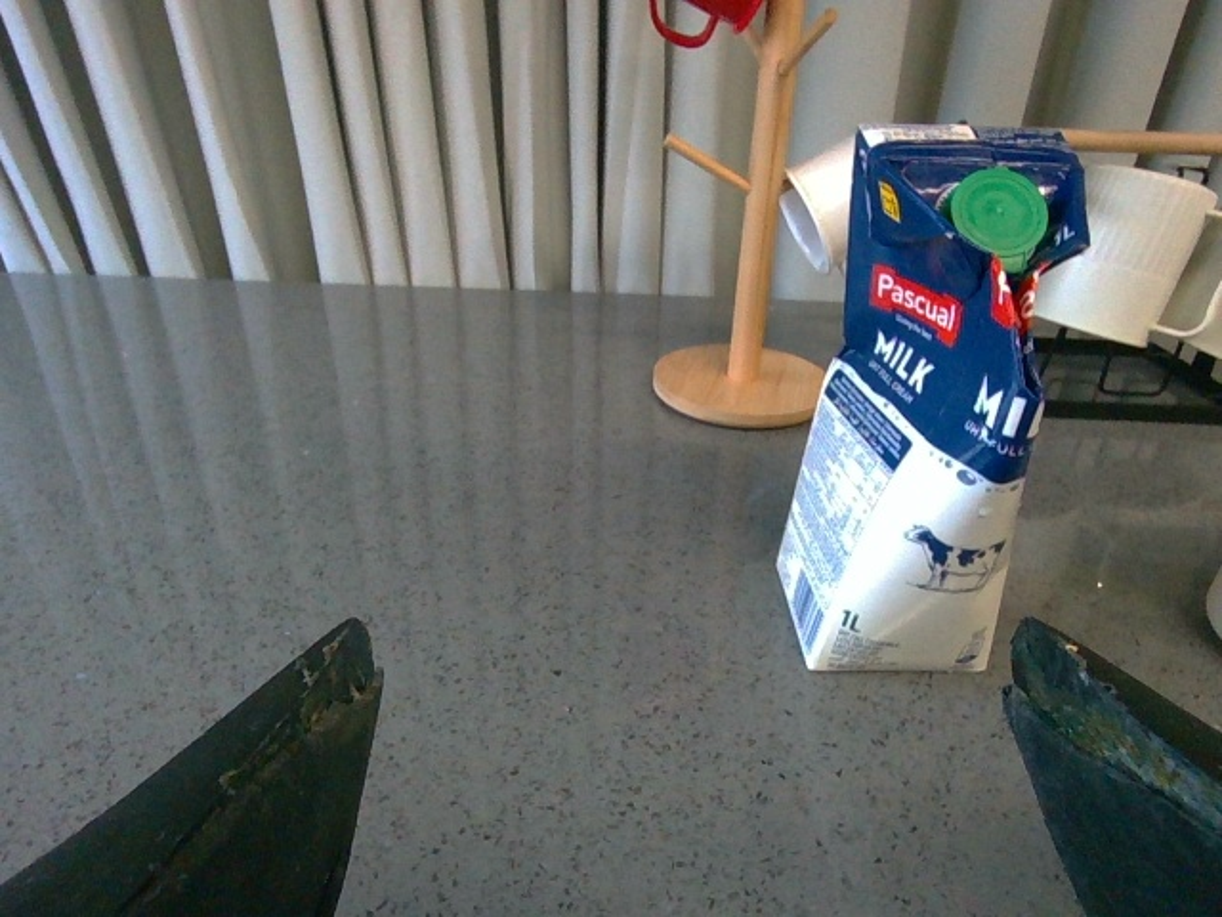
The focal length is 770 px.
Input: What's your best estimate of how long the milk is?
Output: A ruler laid along the milk would read about 194 millimeters.
